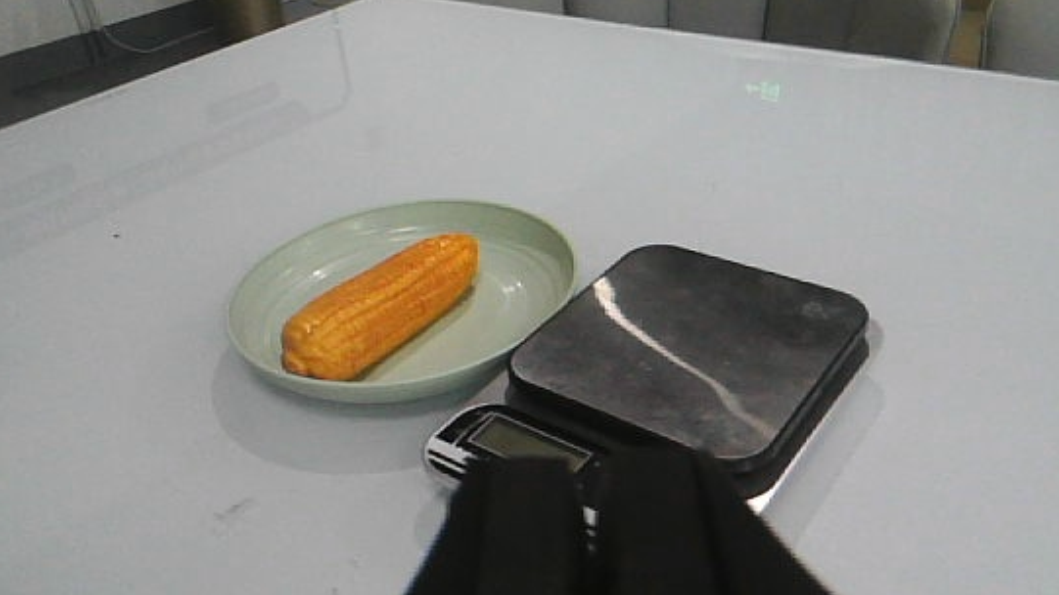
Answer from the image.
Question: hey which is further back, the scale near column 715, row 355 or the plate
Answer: the plate

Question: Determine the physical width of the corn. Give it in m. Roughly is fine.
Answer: 0.04 m

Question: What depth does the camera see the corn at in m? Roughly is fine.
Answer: 0.50 m

